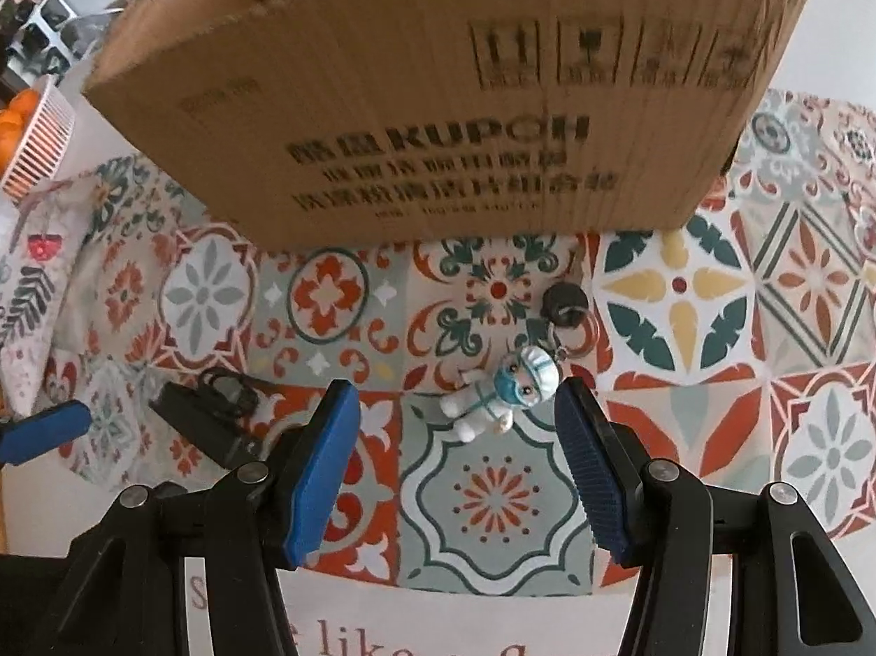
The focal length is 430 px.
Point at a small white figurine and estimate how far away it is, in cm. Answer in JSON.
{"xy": [528, 377], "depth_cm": 16.8}
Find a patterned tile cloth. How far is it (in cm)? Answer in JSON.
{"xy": [816, 337], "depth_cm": 16.9}
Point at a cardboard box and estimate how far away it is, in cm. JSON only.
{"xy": [489, 37], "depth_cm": 9.3}
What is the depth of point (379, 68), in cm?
10.4
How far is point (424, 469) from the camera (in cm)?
18.6
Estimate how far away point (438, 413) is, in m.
0.194
